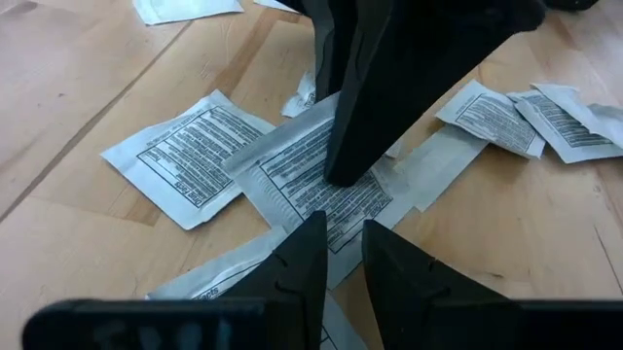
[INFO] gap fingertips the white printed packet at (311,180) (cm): 2.3
